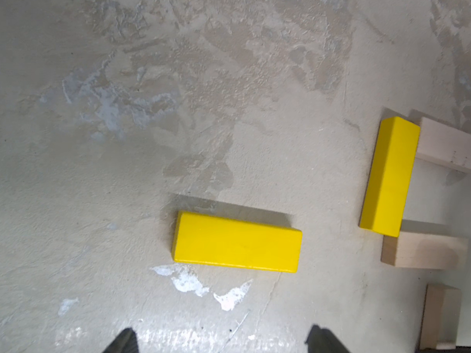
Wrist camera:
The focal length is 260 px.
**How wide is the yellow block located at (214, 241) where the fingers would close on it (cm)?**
2.9 cm

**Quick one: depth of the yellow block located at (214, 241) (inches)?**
6.7 in

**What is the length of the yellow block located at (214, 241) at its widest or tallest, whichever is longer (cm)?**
9.0 cm

